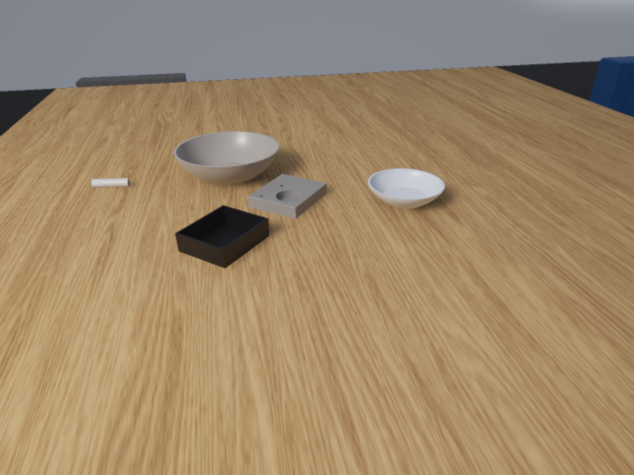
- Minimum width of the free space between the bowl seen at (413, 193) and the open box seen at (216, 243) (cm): 12.6
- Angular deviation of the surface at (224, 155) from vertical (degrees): 49
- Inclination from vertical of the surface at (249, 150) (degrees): 42
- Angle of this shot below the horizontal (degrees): 30
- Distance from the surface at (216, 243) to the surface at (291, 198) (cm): 11.8
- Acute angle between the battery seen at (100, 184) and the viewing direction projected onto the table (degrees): 87
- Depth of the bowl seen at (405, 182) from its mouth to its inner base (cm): 1.7
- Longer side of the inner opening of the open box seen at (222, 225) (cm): 6.5
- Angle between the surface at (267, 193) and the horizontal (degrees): 1
